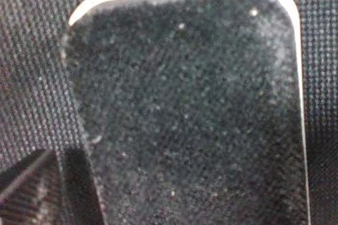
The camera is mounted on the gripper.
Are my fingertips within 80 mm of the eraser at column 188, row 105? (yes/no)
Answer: yes
